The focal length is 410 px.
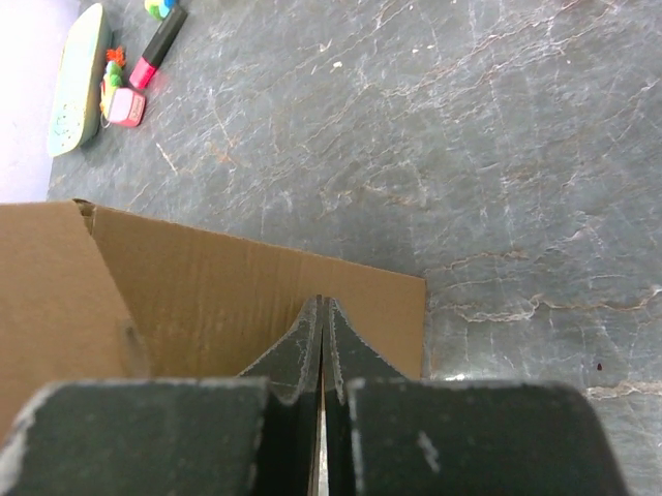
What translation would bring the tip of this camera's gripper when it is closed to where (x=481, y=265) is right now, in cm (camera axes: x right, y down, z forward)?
(8.2, -1.2, 6.4)

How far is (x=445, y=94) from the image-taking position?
0.240 m

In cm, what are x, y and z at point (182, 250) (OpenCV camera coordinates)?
(-4.1, 0.0, 11.4)

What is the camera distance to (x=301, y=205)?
30.0 centimetres

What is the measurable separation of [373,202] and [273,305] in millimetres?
139

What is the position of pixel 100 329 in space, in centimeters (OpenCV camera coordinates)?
(-5.5, 1.9, 9.8)

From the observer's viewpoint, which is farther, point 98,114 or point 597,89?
point 98,114

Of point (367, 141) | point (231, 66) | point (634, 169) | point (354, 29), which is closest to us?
point (634, 169)

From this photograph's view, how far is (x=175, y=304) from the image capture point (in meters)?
0.111

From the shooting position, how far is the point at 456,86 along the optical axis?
236 mm

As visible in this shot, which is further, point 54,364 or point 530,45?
point 530,45

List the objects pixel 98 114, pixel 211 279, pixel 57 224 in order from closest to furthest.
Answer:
1. pixel 57 224
2. pixel 211 279
3. pixel 98 114

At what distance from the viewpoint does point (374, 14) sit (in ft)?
0.928

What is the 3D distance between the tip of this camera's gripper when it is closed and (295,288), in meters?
0.012

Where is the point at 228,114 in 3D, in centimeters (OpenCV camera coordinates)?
(-9.4, -12.6, 37.5)

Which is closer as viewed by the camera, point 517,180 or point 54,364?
point 54,364

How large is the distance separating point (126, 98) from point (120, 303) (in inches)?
18.07

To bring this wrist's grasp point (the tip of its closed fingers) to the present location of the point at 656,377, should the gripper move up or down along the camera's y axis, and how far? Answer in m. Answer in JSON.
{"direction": "down", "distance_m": 0.032}

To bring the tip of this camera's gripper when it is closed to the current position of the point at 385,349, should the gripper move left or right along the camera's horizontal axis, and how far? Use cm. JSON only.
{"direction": "right", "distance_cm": 2.9}

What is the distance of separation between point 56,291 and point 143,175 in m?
0.411

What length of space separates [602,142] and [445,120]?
0.082 meters

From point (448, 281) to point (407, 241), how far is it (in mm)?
35

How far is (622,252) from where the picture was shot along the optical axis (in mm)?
176

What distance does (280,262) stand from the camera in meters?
0.144

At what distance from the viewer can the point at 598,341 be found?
177mm

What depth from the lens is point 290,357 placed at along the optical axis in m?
0.090

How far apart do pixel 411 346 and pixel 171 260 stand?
14.5cm
